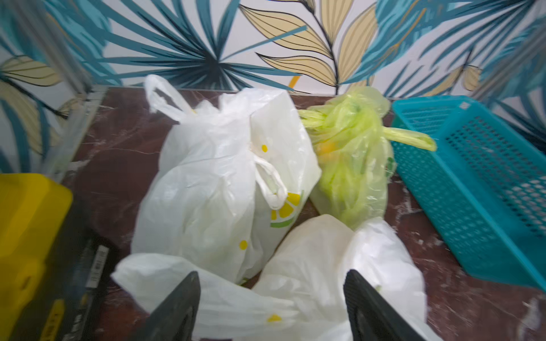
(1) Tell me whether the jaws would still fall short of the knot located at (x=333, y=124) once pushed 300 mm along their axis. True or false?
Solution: false
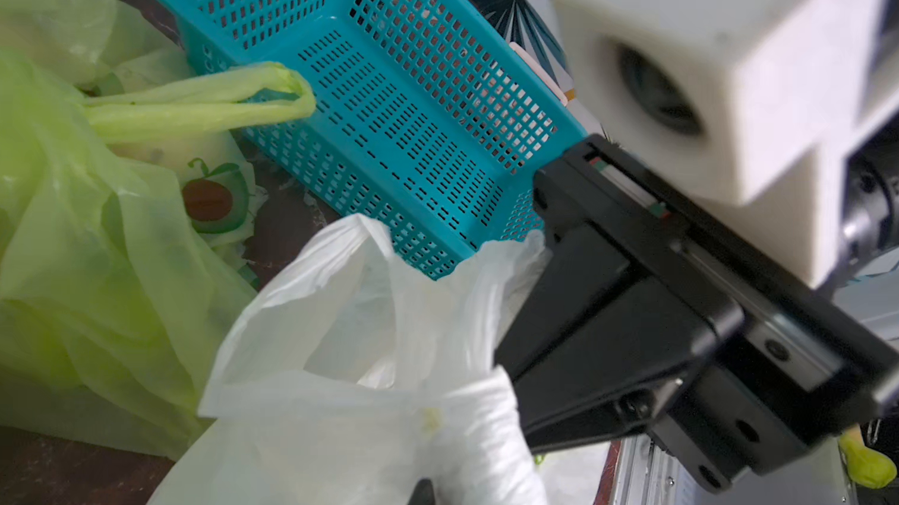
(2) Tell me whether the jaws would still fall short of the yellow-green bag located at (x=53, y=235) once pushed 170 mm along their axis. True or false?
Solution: false
